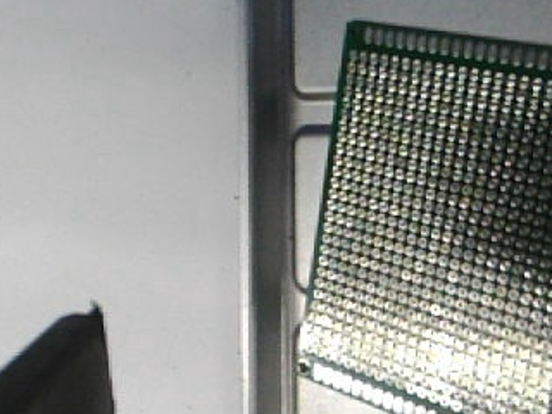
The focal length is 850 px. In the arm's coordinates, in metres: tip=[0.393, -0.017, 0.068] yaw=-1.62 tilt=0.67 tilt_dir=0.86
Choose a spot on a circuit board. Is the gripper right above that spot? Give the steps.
Circuit board: at (475, 156)
Going straight down, the gripper lands at: (494, 303)
Offset right in the picture ≈ -0.002 m
Offset up in the picture ≈ 0.029 m
Picture right, in the arm's axes = (cos(yaw), sin(yaw)) = (cos(-1.62), sin(-1.62)) = (-0.049, -0.999)
Picture up, in the arm's axes = (-sin(yaw), cos(yaw)) = (0.999, -0.049)
Move = offset right · picture right + offset up · picture up = -0.002 · (-0.049, -0.999) + 0.029 · (0.999, -0.049) = (0.029, 0.001) m
New position = tip + move = (0.393, -0.017) + (0.029, 0.001) = (0.422, -0.016) m
Distance to move = √(0.029² + 0.001²) = 0.029 m
Lined up (within 0.02 m)? 0.029 ≥ 0.02, so no
